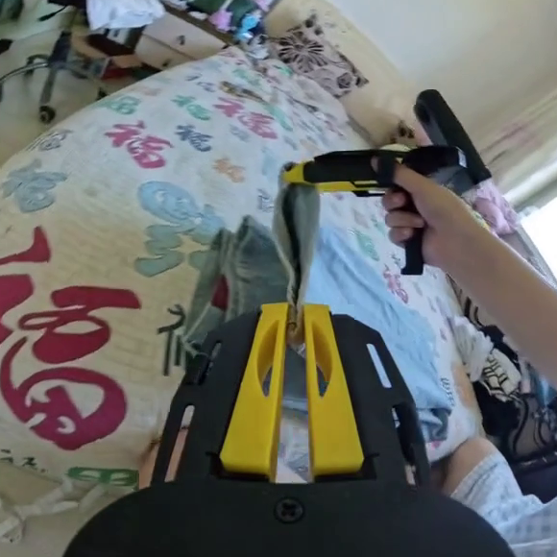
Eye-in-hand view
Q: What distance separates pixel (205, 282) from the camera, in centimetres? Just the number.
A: 36.7
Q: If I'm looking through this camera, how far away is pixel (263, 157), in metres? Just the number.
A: 0.707
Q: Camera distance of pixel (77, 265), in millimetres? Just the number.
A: 257
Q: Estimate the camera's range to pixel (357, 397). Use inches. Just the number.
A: 2.9
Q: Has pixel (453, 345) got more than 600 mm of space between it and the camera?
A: Yes.
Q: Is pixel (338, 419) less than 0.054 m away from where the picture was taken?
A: No.
